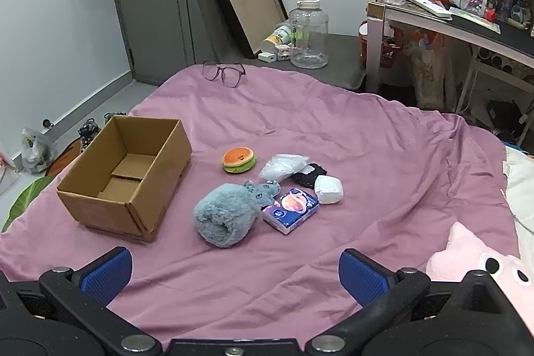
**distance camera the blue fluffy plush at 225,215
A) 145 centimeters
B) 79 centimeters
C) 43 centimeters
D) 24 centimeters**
C) 43 centimeters

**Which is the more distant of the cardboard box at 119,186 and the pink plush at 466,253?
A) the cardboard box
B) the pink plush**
A) the cardboard box

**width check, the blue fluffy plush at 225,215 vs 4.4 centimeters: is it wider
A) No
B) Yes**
B) Yes

